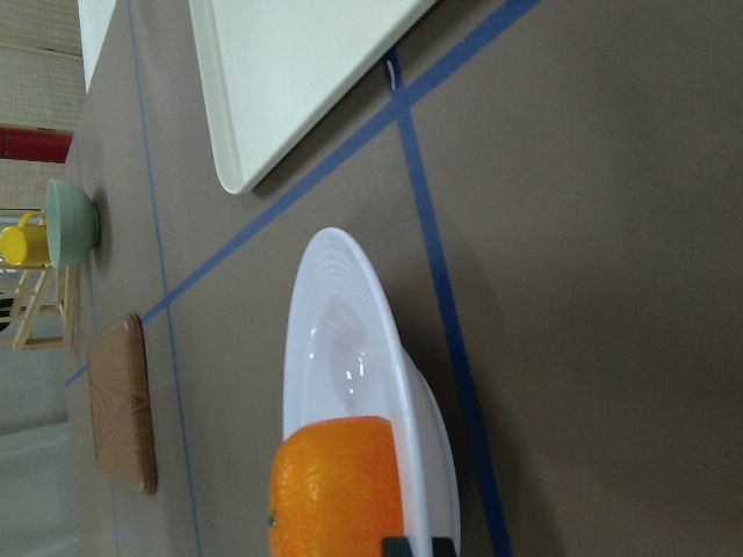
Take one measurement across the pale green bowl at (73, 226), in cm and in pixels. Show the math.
Real size ≈ 11.9 cm
Edges: (73, 185), (73, 265)
Size in the image = 265 − 185 = 80 px
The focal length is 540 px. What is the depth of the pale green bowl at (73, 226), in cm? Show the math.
Depth = focal length × real size ÷ size in the image = 540 × 11.9 ÷ 80 = 80.3 cm
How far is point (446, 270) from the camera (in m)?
0.234
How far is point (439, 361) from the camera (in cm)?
24.0
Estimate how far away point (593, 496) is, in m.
0.183
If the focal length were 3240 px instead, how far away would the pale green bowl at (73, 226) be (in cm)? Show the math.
Depth = focal length × real size ÷ size in the image = 3240 × 11.9 ÷ 80 = 481.9 cm
